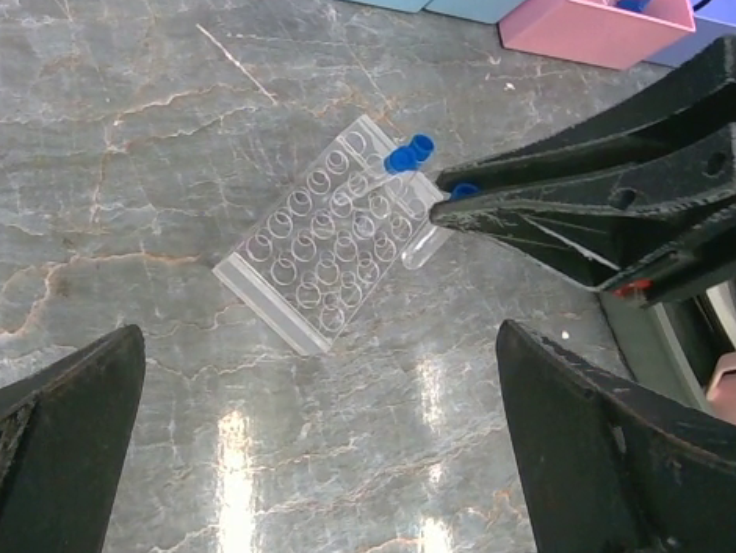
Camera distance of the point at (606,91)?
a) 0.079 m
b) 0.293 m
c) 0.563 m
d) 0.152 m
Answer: c
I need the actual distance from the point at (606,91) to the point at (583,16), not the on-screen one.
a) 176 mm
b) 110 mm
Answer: b
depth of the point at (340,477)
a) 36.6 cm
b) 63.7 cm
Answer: a
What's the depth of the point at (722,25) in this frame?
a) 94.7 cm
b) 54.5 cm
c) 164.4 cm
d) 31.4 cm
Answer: b
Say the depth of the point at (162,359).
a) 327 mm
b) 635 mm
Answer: a
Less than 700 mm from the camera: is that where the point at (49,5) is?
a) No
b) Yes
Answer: b
